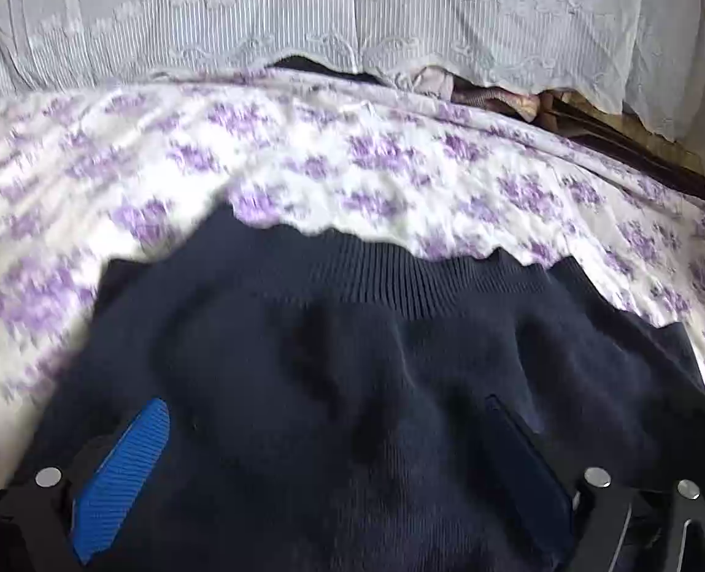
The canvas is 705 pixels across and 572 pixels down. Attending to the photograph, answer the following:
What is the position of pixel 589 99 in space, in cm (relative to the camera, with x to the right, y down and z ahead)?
(38.1, -29.5, 45.8)

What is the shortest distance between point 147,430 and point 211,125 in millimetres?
329

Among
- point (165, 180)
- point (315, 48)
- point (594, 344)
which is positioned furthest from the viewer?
point (315, 48)

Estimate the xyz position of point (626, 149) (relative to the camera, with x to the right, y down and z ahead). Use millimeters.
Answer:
(500, -246, 518)

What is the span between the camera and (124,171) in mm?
247

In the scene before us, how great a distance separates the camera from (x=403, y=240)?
0.264 m

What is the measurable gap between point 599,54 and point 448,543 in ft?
2.135

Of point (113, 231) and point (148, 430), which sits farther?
point (113, 231)

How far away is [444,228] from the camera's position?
28.3 centimetres

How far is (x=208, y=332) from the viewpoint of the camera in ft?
0.507

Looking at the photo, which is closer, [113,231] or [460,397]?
[460,397]

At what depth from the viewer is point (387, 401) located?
0.143 metres

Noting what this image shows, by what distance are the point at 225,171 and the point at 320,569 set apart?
294mm

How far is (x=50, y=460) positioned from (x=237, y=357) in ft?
0.296

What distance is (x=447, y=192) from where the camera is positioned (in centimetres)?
33.4

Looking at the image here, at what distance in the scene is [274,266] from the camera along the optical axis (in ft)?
0.633

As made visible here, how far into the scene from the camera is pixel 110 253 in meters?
0.185

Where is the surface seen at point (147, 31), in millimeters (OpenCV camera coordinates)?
(-325, -423, 445)

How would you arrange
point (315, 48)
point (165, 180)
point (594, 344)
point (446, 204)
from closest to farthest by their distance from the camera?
point (594, 344) → point (165, 180) → point (446, 204) → point (315, 48)

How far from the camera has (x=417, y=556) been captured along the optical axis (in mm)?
99

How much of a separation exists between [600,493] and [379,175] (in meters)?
0.315

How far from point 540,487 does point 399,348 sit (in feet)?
0.315
